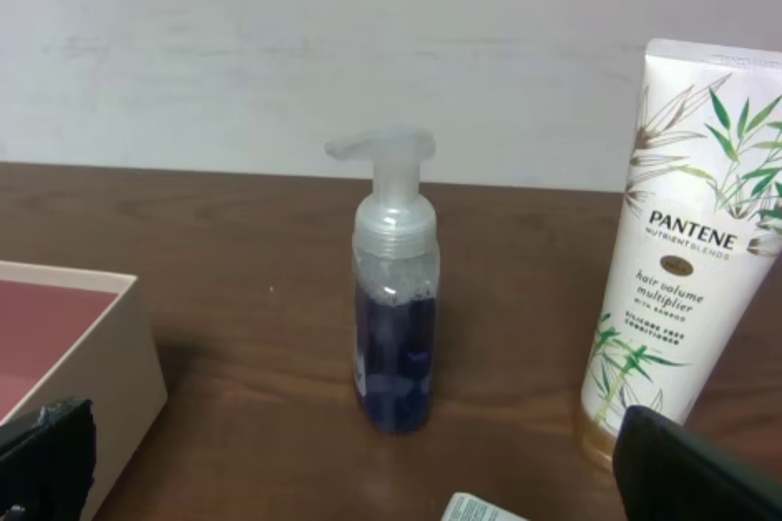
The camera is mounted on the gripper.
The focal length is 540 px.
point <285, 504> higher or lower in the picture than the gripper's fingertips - lower
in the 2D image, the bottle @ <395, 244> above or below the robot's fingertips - above
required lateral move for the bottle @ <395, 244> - right
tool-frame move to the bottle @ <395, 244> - right 0.022 meters; down 0.037 meters; forward 0.170 meters
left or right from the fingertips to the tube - right
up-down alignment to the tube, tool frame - up 0.035 meters
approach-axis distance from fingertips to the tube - 0.123 meters
